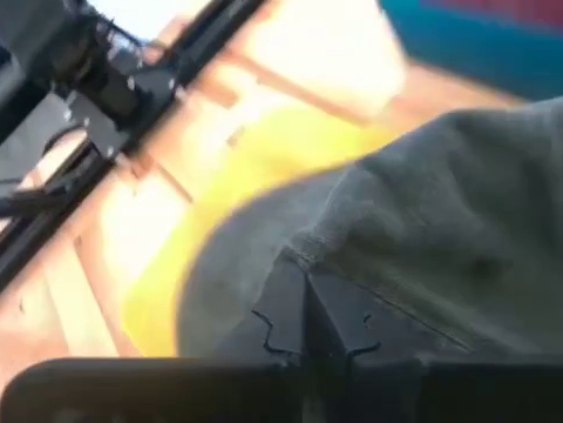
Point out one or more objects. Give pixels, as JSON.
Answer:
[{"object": "grey hat", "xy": [361, 226]}]

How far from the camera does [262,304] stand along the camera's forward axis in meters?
0.076

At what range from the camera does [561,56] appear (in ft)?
0.673

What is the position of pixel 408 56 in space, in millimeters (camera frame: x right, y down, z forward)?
(106, -129, 322)

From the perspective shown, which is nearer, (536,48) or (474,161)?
(474,161)

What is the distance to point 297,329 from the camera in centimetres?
6.7

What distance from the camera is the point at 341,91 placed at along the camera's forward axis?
34.5 cm

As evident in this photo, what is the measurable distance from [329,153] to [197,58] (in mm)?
254

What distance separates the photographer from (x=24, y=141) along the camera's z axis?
2.086 feet

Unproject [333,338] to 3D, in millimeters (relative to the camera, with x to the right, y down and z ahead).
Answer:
(10, 24, 71)

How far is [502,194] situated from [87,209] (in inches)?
17.28

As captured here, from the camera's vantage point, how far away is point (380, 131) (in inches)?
11.94

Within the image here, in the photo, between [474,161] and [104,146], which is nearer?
[474,161]

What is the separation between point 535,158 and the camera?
14.7 centimetres

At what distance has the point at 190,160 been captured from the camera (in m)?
0.402

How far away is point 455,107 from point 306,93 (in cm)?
13.9

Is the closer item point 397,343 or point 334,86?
point 397,343

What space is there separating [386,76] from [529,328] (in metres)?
0.239
